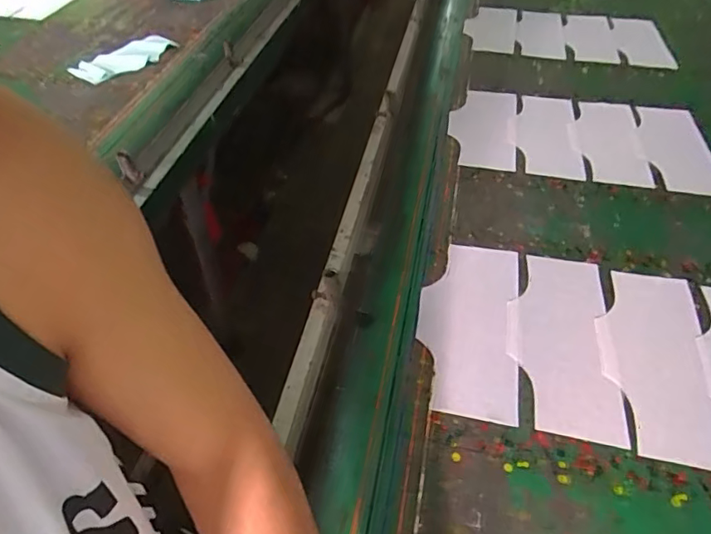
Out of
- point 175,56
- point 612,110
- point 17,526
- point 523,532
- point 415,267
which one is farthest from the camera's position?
point 175,56

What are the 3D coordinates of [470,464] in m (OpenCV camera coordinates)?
(0.128, 0.219, 0.574)

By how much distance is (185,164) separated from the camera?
123.9 cm

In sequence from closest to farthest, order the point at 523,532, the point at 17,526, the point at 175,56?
the point at 17,526 → the point at 523,532 → the point at 175,56

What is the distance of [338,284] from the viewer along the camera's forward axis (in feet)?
2.318

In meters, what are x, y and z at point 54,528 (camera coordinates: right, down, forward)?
(-0.134, 0.116, 0.227)

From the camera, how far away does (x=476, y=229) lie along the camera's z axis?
84.4cm

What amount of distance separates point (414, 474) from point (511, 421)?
0.135 meters

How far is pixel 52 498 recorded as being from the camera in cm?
22.5

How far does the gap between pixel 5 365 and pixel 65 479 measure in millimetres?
65

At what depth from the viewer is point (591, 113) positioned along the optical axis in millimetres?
1126

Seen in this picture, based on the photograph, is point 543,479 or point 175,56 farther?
point 175,56

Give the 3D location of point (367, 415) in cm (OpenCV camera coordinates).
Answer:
(1.5, 17.8, 62.0)

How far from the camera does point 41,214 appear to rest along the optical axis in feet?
0.672

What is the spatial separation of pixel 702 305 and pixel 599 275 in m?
0.139

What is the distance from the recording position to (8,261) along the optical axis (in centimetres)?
19.6

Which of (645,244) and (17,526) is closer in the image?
(17,526)

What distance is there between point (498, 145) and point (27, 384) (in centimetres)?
96.3

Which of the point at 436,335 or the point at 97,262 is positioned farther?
the point at 436,335

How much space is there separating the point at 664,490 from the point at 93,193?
62.2 cm

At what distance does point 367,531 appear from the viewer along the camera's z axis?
523mm

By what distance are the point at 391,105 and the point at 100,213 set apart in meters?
0.905

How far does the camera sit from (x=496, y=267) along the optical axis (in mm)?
783
